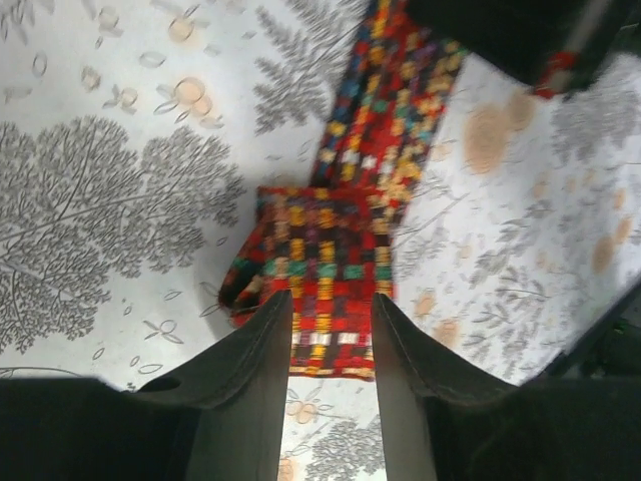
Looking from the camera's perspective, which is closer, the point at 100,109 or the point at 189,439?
the point at 189,439

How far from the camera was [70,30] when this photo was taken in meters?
0.159

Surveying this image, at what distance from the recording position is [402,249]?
26.7 centimetres

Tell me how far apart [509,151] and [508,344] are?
0.160m

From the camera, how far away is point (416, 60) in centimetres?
23.1

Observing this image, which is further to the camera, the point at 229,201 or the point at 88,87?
the point at 229,201

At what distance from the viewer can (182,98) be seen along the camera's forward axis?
0.184 m

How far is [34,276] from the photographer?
0.169 m

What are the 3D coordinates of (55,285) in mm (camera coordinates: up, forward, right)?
(-18, 173, -104)

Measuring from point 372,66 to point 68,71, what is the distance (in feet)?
0.445

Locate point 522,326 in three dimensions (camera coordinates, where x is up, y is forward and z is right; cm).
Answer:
(-7.3, 35.8, 17.3)

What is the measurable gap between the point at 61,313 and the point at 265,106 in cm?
12.4

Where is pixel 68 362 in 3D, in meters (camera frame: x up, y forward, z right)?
(-0.051, 0.182, -0.104)

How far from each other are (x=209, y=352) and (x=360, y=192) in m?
0.129

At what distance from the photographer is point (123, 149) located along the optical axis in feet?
0.577

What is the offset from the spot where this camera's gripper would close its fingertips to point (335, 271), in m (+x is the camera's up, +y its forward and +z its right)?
(0.007, 0.036, 0.002)

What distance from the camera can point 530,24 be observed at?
18.3 centimetres

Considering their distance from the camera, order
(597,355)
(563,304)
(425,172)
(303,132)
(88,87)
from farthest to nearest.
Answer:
1. (597,355)
2. (563,304)
3. (425,172)
4. (303,132)
5. (88,87)

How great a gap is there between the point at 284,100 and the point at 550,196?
245mm

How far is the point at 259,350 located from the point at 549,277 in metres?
0.344

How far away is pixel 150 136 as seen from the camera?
0.180 metres

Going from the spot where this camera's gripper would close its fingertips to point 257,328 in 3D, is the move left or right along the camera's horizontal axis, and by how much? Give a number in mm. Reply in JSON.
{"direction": "left", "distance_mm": 20}

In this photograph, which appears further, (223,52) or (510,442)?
(223,52)

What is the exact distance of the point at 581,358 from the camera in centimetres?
40.9

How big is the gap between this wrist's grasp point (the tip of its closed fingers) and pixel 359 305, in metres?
0.038

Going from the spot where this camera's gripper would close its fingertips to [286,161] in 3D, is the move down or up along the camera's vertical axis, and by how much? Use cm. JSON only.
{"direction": "up", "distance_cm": 5.9}

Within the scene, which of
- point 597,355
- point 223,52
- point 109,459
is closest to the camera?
point 109,459
